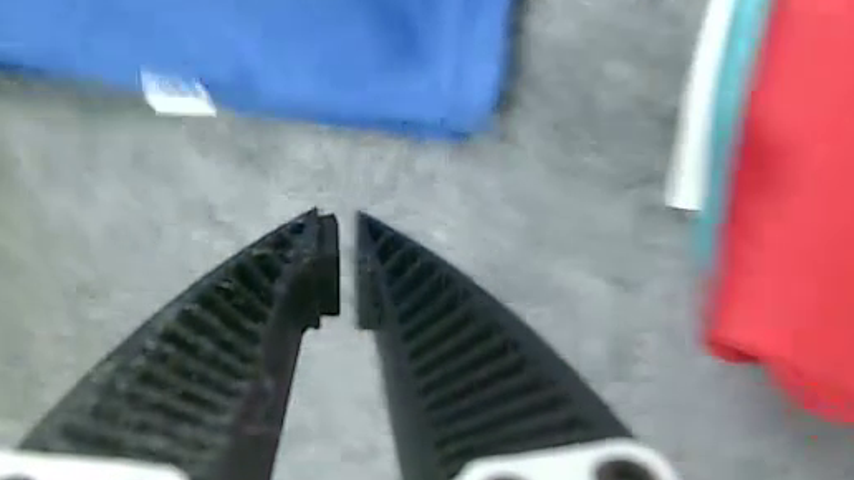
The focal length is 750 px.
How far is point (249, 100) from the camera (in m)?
0.201
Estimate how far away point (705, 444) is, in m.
0.204
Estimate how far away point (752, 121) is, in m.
0.159
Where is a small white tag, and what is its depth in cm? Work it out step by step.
Pixel: (171, 95)
Edges: (143, 91), (214, 105)
Apparent size = √((214 - 143)² + (105 - 91)²) = 72 px
Actual size ≈ 1.9 cm
Distance from the camera = focal length × actual size / apparent size = 750 × 1.9 / 72 = 19.8 cm
